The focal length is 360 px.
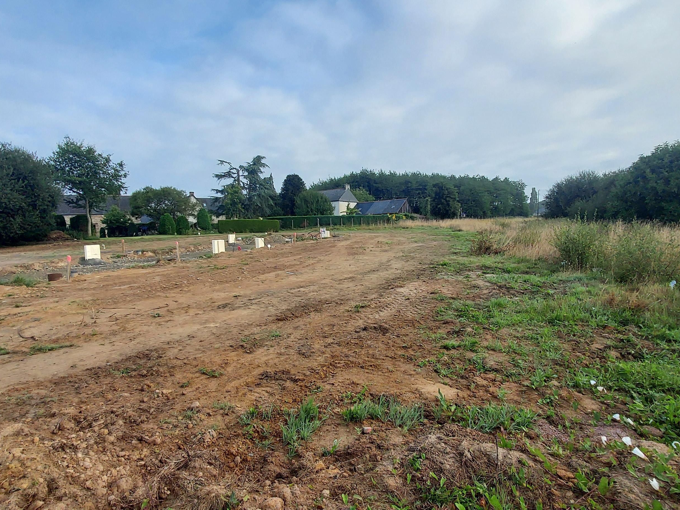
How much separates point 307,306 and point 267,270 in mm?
5063

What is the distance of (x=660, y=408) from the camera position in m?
2.74

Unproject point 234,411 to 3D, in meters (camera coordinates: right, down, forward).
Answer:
(-0.87, 1.29, 2.93)

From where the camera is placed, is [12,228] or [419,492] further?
[12,228]

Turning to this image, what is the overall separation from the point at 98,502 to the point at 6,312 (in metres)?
6.60

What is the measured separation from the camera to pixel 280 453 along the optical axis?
7.82ft

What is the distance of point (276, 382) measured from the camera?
3.47 meters

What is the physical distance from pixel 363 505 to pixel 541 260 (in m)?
9.95

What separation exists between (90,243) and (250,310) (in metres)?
25.5

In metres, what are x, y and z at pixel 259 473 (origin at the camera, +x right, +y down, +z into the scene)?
(-0.50, 1.35, 2.19)

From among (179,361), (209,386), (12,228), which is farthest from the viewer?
(12,228)

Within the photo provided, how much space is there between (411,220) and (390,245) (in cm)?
3144

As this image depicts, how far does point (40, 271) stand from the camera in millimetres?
13231

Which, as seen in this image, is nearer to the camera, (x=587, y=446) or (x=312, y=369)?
(x=587, y=446)

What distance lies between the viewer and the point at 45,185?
24.4 m

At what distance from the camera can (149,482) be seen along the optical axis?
2.11 metres

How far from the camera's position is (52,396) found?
10.8 feet

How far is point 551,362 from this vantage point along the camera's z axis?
145 inches

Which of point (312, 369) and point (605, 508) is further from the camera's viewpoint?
point (312, 369)

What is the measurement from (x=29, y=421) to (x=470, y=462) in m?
3.34

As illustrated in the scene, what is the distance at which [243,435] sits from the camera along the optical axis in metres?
2.58

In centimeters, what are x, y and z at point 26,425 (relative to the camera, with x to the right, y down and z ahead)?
(-244, 133, 273)

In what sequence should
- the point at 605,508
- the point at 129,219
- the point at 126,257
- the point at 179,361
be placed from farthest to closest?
1. the point at 129,219
2. the point at 126,257
3. the point at 179,361
4. the point at 605,508
